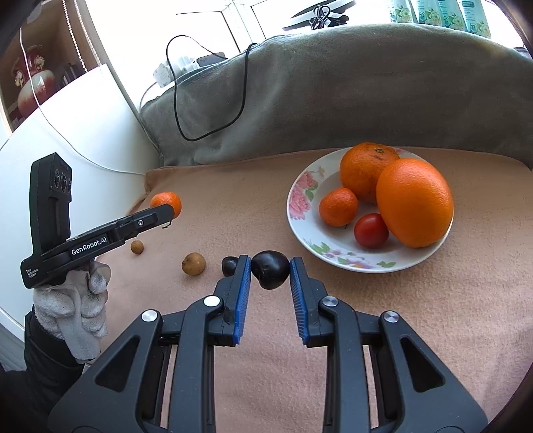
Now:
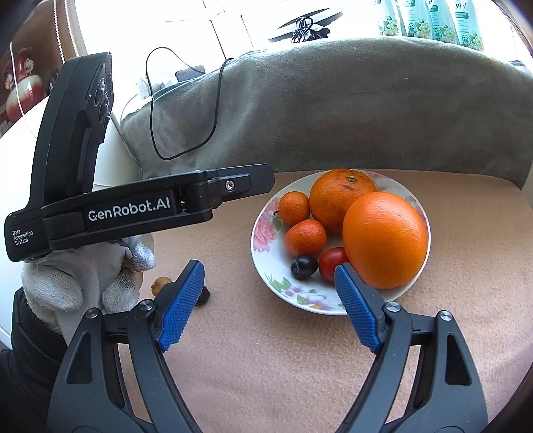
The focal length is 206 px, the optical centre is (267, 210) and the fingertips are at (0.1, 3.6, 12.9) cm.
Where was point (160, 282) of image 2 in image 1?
[193, 258]
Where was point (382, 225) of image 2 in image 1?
[417, 185]
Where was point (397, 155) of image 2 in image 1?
[416, 133]
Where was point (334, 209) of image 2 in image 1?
[366, 177]
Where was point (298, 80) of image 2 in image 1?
[324, 61]
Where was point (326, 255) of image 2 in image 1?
[361, 220]
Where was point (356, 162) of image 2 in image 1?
[379, 139]
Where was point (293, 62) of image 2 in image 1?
[319, 46]
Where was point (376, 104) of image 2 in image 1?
[395, 84]
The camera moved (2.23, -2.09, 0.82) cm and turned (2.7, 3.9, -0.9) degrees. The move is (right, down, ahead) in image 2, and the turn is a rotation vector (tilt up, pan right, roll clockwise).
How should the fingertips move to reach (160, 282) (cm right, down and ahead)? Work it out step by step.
In image 1: (193, 258)
Lens distortion: too large to triangulate
Depth ≈ 21.0 cm
Right of the camera ≈ -12.7 cm
Down from the camera ≈ 8.6 cm
From the fingertips = (right, down, depth) - fingertips = (-12.7, 8.6, 21.0) - (0.1, 3.6, 12.9) = (-12.8, 5.0, 8.1) cm
Between the fingers? no
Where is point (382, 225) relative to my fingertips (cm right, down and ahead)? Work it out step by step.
In image 1: (417, 185)
Lens distortion: too large to triangulate
Depth ≈ 11.7 cm
Right of the camera ≈ 7.4 cm
Down from the camera ≈ 1.0 cm
From the fingertips = (right, down, depth) - fingertips = (7.4, 1.0, 11.7) - (0.1, 3.6, 12.9) = (7.3, -2.6, -1.2) cm
Between the fingers? no
